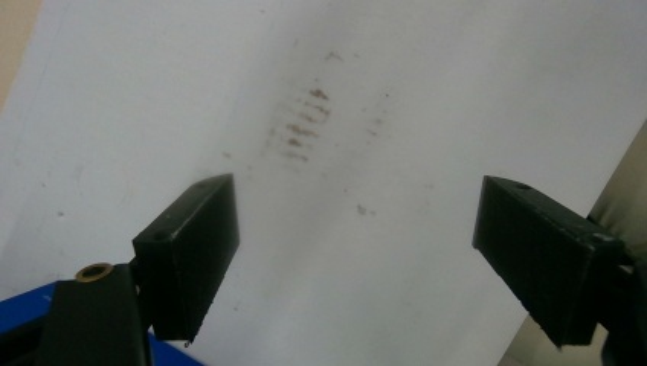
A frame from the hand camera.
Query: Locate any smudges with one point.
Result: [301, 130]
